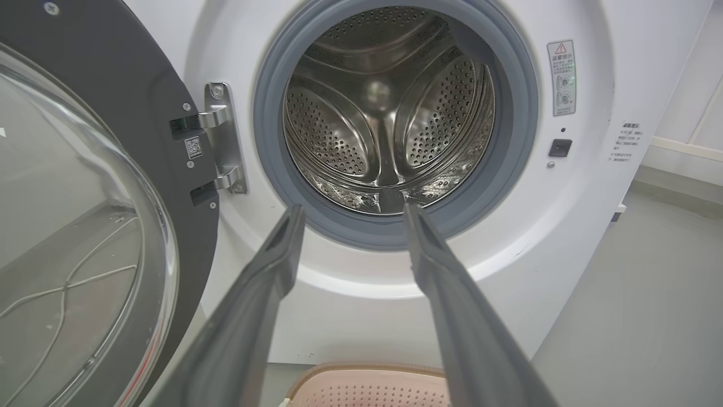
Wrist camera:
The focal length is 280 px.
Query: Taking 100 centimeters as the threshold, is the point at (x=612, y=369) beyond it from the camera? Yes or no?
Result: No.
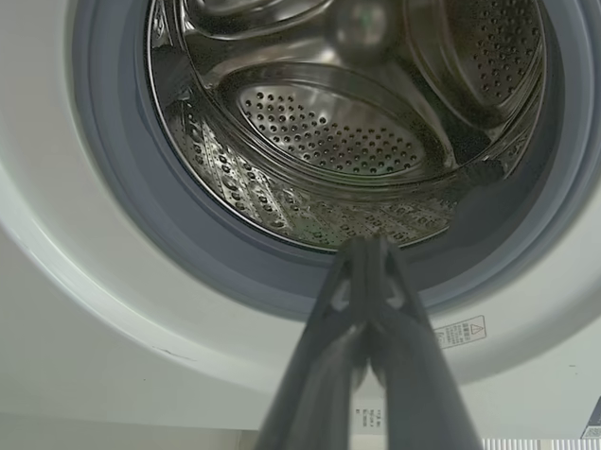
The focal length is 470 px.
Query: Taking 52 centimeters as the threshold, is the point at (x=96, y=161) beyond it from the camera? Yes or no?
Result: No.
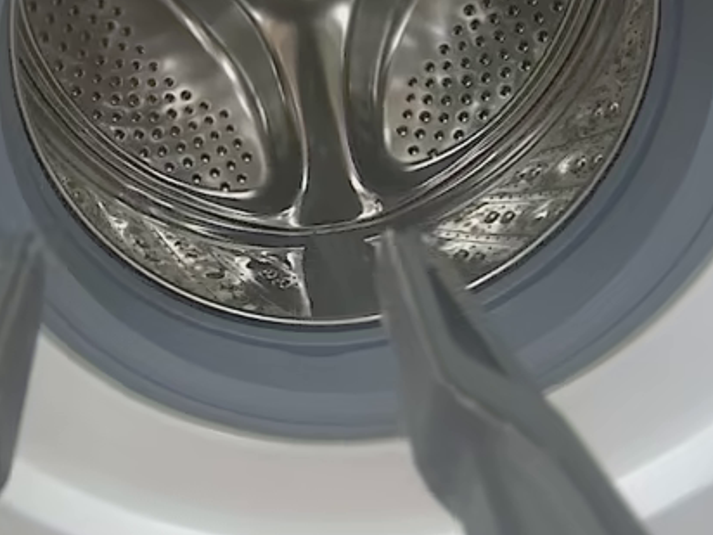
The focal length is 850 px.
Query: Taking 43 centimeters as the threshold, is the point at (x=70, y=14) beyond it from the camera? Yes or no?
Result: Yes.
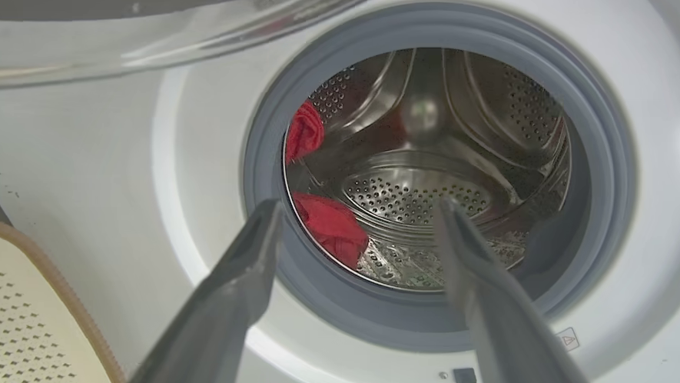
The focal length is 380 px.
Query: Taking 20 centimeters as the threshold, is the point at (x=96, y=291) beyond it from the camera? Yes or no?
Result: Yes.
